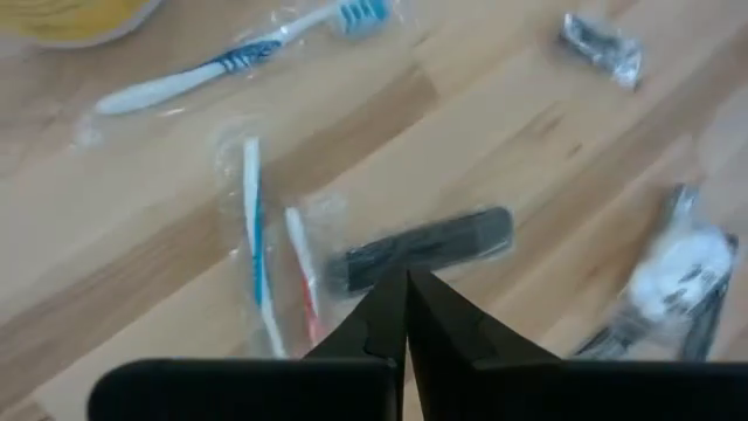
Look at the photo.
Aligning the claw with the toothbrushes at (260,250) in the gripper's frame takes 75 millimeters to the left and 35 millimeters down.
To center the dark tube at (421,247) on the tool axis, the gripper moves 18 millimeters to the right and 46 millimeters down.
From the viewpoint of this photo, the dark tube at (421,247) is 238 millimeters away.
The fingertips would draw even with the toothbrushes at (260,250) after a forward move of 92 millimeters.
